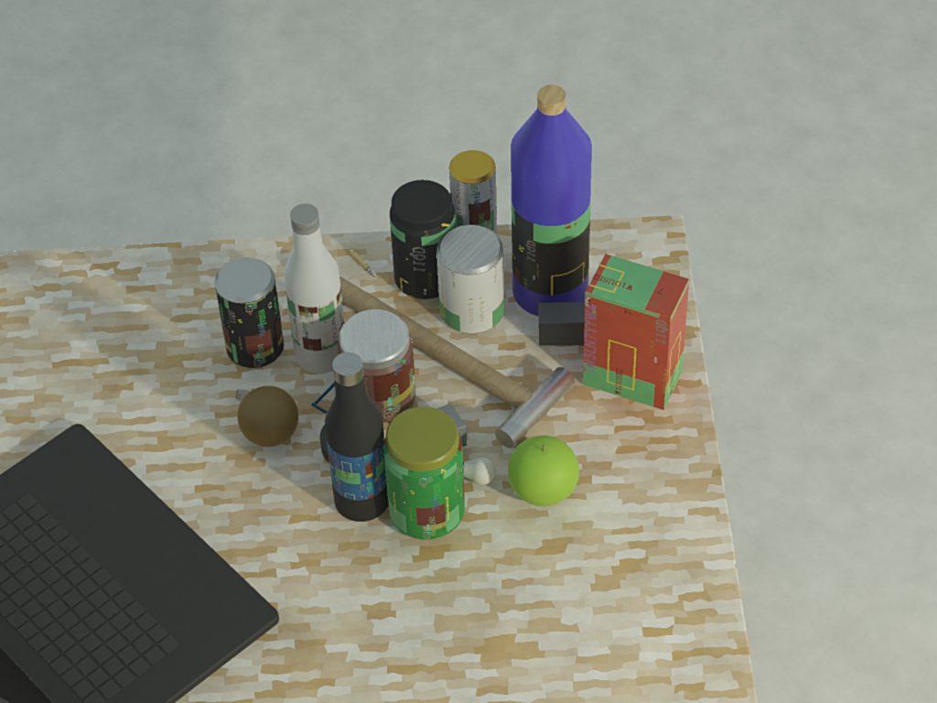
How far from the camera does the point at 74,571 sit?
231.7 cm

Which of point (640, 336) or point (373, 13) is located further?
point (373, 13)

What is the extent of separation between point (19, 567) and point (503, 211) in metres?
1.368

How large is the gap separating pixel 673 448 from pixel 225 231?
127.1cm

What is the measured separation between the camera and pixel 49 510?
7.771 ft

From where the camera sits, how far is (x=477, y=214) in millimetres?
2535

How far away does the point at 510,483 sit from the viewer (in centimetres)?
235.4

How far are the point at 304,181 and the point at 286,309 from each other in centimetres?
102.8

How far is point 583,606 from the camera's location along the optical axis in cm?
228.9

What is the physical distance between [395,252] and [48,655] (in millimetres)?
605

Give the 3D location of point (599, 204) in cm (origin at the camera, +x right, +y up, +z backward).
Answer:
(20.8, 23.2, -350.8)

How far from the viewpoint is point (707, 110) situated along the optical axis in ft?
11.929

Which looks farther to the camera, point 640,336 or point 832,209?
point 832,209

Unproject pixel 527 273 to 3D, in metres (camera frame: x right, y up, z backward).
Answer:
(0.066, 0.088, -2.491)

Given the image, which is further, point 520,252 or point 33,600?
point 520,252

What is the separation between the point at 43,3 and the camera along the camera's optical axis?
3.842 metres

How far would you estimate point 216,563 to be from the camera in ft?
7.612
